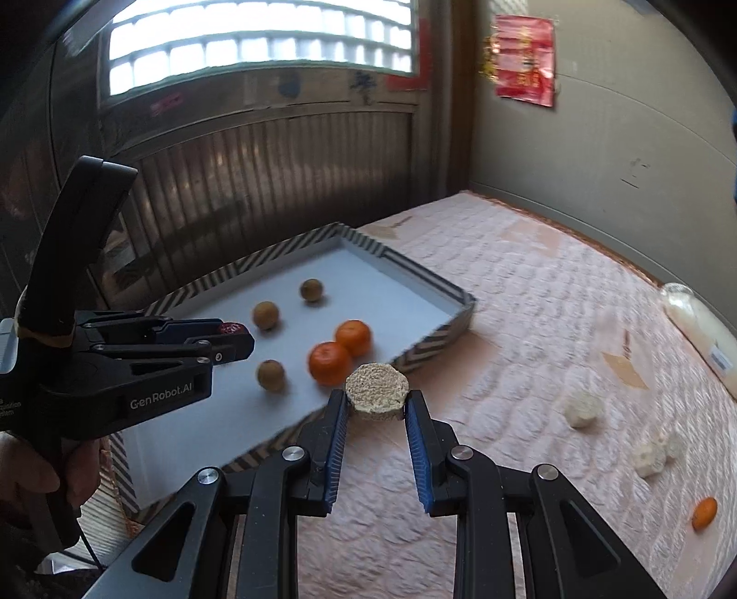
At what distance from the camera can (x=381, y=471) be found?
169mm

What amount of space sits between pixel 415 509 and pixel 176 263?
0.429 metres

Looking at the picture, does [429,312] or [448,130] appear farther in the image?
[448,130]

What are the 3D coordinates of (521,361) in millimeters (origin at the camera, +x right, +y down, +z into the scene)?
(139, 31, 233)

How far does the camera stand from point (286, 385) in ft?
0.718

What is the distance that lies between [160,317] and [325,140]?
432 millimetres

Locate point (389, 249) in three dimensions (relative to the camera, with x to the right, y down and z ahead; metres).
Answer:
(0.022, -0.086, 0.308)

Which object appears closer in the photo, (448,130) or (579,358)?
(579,358)

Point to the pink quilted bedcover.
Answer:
(529,322)

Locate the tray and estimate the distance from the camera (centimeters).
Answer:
(433, 343), 22.1 centimeters

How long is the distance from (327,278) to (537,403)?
0.258 meters

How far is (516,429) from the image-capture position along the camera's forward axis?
186mm

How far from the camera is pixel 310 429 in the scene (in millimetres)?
91

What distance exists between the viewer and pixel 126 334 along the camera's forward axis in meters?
0.131

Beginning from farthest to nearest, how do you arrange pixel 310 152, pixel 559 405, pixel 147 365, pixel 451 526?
pixel 310 152 > pixel 559 405 > pixel 451 526 > pixel 147 365

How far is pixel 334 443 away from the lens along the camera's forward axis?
86 millimetres

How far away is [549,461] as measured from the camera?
16.2cm

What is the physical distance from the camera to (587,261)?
379 millimetres

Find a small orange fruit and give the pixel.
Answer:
(704, 512)

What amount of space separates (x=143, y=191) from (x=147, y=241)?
72 millimetres
